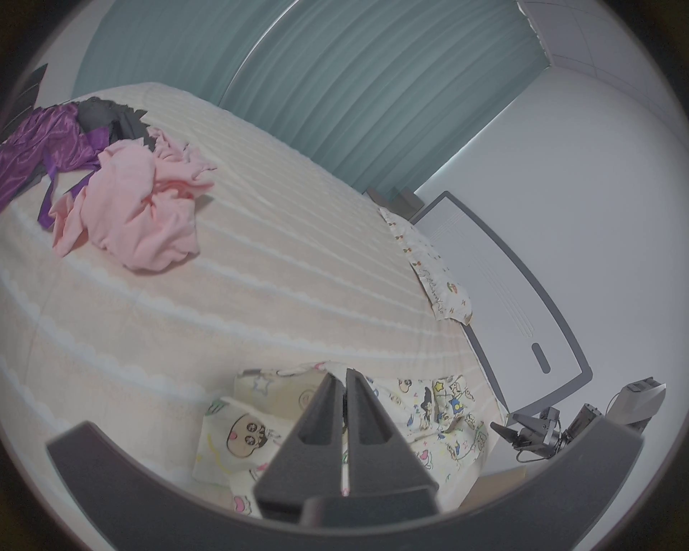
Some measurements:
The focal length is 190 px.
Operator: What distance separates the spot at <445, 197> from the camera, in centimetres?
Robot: 125.4 cm
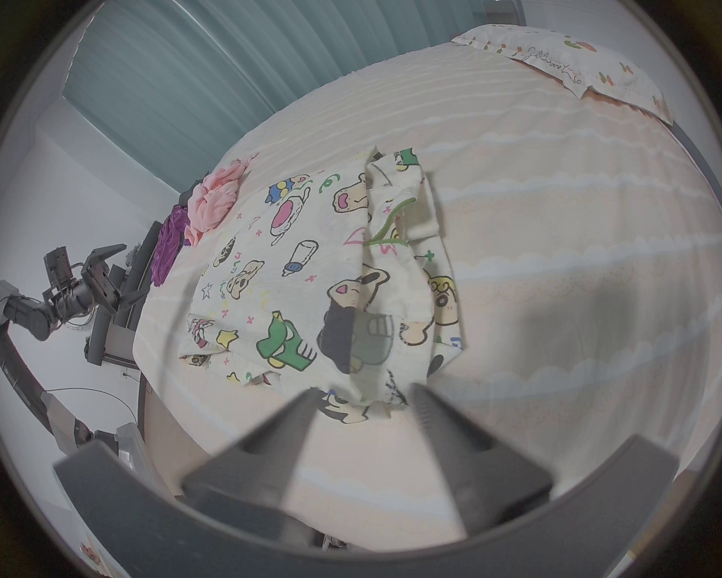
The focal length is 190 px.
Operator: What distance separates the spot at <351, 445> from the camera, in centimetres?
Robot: 10.9 cm
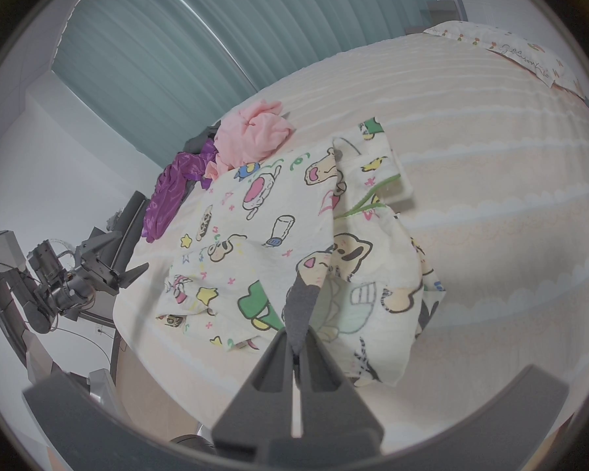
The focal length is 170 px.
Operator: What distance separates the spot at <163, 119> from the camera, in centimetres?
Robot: 127.9 cm
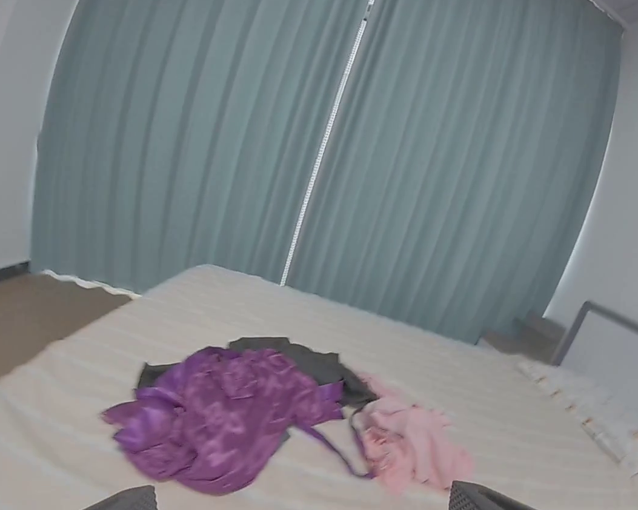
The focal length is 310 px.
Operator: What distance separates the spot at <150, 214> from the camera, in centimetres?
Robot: 162.9 cm
